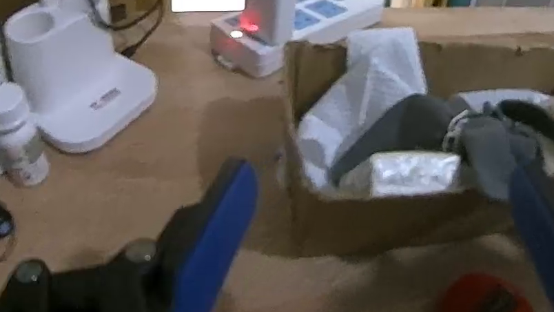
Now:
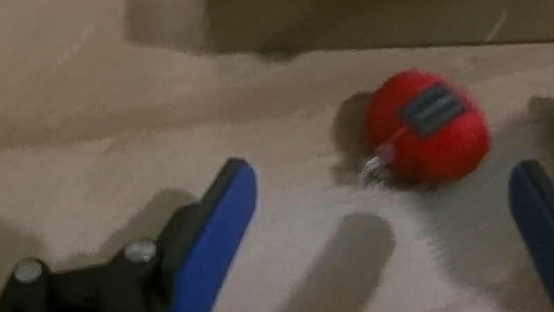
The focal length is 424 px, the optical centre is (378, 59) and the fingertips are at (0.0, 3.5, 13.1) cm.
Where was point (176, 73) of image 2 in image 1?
[271, 277]
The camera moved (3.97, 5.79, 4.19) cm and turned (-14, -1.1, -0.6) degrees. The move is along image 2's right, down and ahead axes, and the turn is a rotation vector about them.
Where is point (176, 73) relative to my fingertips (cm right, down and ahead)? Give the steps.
In image 1: (271, 277)
Lens distortion: large, but it mostly cancels out here
With the camera's turn undone = (271, 277) rotated by (14, 1.1, 0.6) degrees = (287, 157)
Disparity in x = 287 - 176 = 111 px
Pixels from centre = 287 - 378 = -91 px
Depth = (focal length · move right - pixels from centre · move ahead) / disparity = (424 · 3.97 - (-91) · 4.19) / 111 = (1683.28 - (-381.29)) / 111 = 2064.57 / 111 = 18.6 cm
Right of the camera ≈ -9.6 cm
Down from the camera ≈ 0.7 cm
Offset = (right, down, depth) - fingertips = (-9.6, 0.7, 18.6) - (0.0, 3.5, 13.1) = (-9.6, -2.8, 5.5) cm
Would the fingertips close on that exact spot? no
